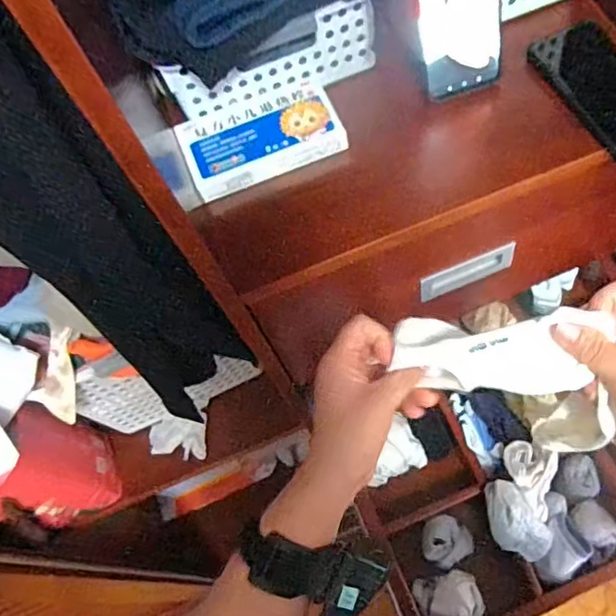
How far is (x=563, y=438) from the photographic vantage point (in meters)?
0.362

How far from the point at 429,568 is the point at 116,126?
512mm

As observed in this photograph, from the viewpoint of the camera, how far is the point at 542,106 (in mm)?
569

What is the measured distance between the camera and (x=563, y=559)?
521 mm

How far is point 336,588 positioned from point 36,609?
3.853 feet

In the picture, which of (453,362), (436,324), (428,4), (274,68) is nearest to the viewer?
(453,362)

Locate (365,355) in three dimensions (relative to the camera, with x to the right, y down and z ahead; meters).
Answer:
(0.042, 0.035, 0.386)

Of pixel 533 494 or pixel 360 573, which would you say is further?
pixel 533 494

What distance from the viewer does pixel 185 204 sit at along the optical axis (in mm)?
536

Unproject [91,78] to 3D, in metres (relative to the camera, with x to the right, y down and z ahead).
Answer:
(-0.106, -0.113, 0.319)

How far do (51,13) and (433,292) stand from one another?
409 mm

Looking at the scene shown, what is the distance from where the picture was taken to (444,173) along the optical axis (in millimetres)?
609

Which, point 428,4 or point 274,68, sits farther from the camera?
point 274,68

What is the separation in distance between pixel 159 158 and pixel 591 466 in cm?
54.7

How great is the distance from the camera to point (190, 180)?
53.8 centimetres

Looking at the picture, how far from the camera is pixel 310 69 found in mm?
574

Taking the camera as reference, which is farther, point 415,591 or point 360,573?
point 415,591

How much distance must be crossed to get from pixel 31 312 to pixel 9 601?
897 mm

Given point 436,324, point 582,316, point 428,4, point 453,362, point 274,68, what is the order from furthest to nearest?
point 274,68, point 428,4, point 436,324, point 453,362, point 582,316

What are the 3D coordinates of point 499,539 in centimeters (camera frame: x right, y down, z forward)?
(20.1, 24.2, 53.0)

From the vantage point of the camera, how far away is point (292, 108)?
0.560 m

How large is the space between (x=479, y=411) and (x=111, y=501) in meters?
0.507

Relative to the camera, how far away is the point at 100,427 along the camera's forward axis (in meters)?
0.781
